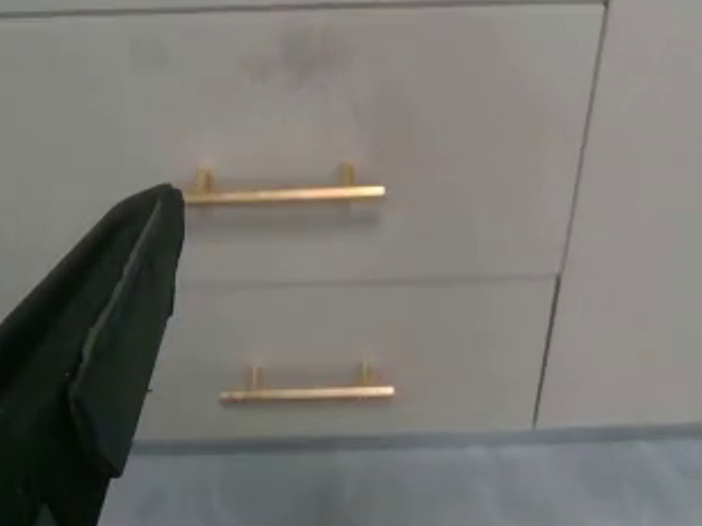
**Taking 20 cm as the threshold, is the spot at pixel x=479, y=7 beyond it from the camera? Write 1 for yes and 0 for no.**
1

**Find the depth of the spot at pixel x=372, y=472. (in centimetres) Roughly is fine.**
about 82 cm

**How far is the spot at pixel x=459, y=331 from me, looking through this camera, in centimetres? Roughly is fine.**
about 68 cm

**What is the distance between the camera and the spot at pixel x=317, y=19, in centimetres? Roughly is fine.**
about 45 cm

